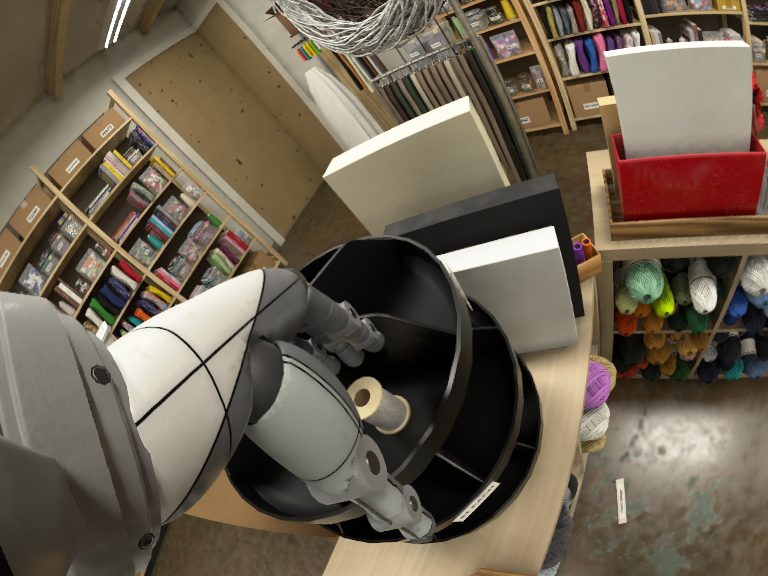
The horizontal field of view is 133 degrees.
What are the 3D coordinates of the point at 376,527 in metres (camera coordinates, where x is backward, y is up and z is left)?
(-0.113, -0.100, 0.003)

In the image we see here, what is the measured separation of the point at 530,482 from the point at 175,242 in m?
3.25

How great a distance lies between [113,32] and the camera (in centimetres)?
147.4

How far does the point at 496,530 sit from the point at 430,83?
1348mm

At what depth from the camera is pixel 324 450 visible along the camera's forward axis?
0.09m

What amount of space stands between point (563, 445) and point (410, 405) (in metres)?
0.38

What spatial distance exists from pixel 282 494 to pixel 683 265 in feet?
3.05

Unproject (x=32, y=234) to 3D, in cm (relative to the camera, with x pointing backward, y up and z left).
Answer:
(-141.6, 39.2, 257.7)

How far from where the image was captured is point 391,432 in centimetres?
23.2

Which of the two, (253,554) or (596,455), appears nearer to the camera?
(596,455)

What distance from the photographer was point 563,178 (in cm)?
183.3

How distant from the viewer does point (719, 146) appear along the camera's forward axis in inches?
13.63

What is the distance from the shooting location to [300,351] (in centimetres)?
9.1

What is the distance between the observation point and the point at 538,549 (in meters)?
0.36

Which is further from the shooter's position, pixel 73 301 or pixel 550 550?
pixel 73 301

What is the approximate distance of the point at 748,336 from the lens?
2.182 feet

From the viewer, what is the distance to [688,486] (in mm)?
643

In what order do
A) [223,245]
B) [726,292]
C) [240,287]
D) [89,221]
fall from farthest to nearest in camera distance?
[223,245]
[89,221]
[726,292]
[240,287]

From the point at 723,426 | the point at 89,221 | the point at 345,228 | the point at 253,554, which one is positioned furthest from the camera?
the point at 345,228

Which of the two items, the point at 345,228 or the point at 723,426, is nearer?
the point at 723,426

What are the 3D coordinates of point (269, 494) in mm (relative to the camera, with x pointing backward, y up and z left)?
(-250, -189, 105)

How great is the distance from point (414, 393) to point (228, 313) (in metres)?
0.19

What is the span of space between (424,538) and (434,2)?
79.7 cm
